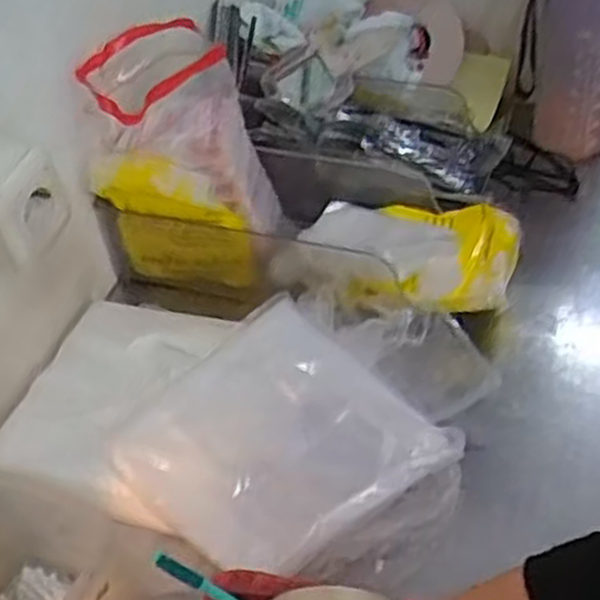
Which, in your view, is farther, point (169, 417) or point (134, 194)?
point (134, 194)

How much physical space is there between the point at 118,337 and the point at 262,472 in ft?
0.66

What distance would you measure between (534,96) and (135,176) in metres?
0.47

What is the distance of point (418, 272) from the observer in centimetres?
78.7

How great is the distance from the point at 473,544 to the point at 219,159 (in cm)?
40.5

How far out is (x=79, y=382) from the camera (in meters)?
0.77

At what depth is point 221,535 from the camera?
634 mm

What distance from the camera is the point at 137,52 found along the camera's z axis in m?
0.80

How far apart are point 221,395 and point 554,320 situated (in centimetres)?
31.3

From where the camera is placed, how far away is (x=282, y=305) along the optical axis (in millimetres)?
781

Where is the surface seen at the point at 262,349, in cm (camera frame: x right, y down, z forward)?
(-3.2, 4.3, 74.9)

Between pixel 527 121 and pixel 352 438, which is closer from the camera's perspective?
pixel 352 438

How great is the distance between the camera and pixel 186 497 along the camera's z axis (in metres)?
0.66

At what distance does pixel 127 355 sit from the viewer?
30.80 inches

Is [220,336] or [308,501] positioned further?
[220,336]

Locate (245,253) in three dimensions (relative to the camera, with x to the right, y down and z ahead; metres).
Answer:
(-0.050, -0.043, 0.807)

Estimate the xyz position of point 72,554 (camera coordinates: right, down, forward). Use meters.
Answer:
(-0.168, 0.189, 0.660)

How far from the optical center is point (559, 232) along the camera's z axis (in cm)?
89.5

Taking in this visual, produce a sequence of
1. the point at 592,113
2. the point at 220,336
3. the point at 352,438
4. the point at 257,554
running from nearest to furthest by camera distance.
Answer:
the point at 257,554 < the point at 352,438 < the point at 220,336 < the point at 592,113

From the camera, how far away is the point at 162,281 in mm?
884

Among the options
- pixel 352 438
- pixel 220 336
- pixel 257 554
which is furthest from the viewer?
pixel 220 336

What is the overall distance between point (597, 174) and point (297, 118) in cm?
33.2

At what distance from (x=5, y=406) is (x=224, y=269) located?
0.752ft
